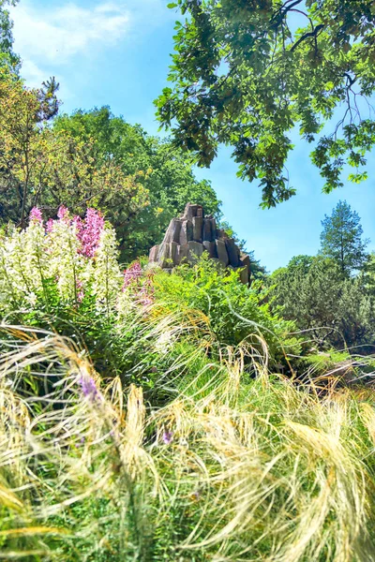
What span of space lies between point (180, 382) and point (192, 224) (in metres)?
9.82

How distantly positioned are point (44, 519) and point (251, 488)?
2.36ft

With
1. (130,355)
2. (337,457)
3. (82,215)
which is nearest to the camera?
(337,457)

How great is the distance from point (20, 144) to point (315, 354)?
11.8 metres

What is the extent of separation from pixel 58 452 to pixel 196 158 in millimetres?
7394

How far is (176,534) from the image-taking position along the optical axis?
1.75 meters

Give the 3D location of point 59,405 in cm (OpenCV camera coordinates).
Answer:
(-71, 69, 283)

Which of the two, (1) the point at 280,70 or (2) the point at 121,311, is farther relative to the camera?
(1) the point at 280,70

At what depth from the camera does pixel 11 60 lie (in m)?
24.6

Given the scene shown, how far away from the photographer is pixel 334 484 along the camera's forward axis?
1.84 meters

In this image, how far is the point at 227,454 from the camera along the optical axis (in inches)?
76.5

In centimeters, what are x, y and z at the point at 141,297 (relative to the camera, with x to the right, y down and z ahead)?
(-50, 18, 550)

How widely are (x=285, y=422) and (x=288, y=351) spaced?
5.32 m

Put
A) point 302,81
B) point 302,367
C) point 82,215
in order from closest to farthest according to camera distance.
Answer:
point 302,367 → point 302,81 → point 82,215

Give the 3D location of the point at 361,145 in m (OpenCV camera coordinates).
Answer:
(4.04, -3.15, 11.91)

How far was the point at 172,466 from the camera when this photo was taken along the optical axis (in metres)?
2.14

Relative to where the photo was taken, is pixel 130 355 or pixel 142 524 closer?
pixel 142 524

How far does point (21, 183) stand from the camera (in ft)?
64.1

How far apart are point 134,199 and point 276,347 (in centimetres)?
1439

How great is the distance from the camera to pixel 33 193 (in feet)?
73.4

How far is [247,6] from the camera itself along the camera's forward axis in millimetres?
7113

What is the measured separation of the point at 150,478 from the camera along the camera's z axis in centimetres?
201

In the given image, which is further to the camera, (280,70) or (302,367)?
(280,70)
